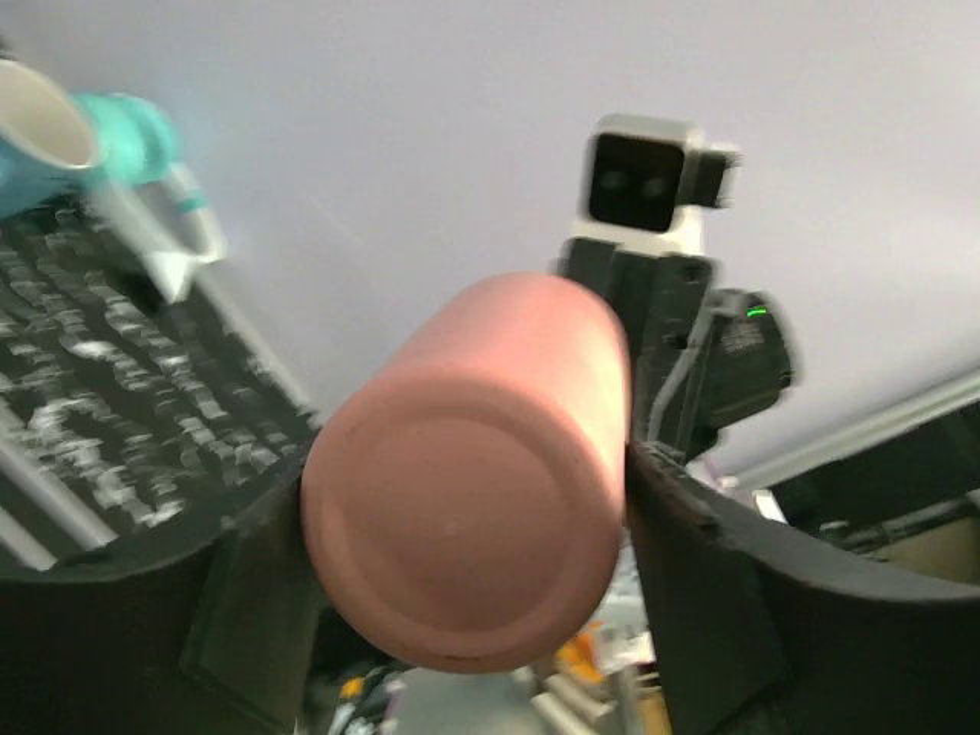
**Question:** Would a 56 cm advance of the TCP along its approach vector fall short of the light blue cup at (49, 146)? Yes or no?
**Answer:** No.

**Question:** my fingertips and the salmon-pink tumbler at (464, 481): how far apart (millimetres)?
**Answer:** 46 mm.

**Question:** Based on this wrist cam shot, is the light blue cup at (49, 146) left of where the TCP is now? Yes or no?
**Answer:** Yes.

